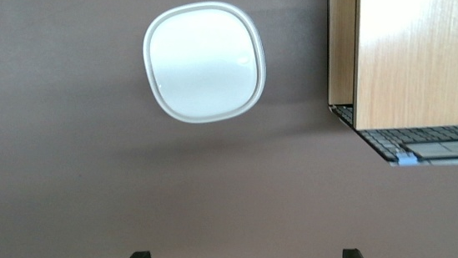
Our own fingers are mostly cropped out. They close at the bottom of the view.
The straight-line distance between the gripper tips and the lid is 9.9 inches.
